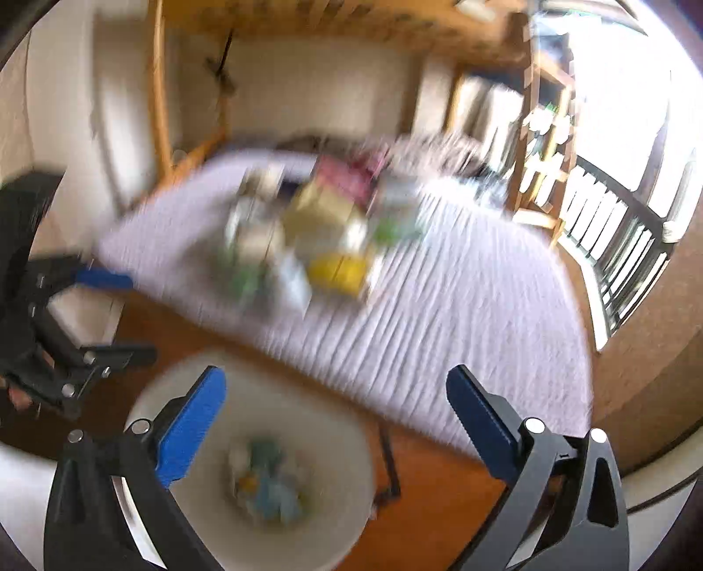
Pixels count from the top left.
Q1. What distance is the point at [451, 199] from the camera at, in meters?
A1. Its depth is about 0.428 meters.

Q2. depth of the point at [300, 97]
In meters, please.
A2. The point at [300, 97] sits about 1.816 meters away.

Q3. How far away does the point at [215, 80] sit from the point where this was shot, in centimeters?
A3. 145.1 centimeters.

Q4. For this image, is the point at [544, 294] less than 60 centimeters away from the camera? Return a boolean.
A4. true

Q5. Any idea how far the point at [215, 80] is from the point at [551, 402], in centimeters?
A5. About 250.1 centimeters apart.

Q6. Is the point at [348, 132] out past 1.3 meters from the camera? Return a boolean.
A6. true

